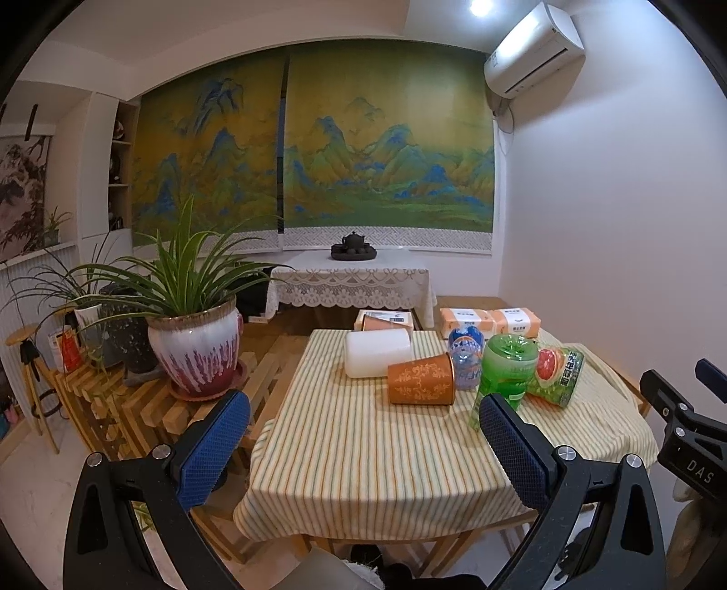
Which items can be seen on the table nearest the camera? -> Bottles, cups, a white roll and tissue packs
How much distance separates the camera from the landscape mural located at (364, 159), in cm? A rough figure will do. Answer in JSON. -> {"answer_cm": 169}
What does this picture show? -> A robot's grippers reach toward household items in a room with potted plants, landscape-patterned blinds and a wall-mounted air conditioner.
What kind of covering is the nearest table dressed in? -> A striped tablecloth
